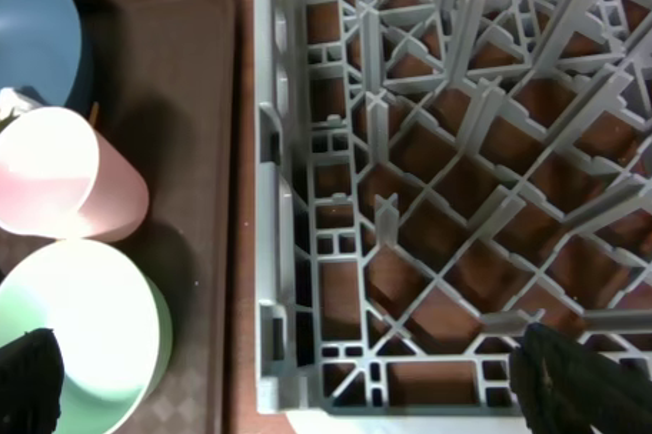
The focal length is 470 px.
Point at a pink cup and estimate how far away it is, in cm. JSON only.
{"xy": [63, 190], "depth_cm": 29.8}
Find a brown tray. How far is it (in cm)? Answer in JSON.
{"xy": [159, 20], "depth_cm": 38.1}
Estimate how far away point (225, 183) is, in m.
0.327
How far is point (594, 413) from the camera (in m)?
0.073
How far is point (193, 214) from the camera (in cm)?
32.7
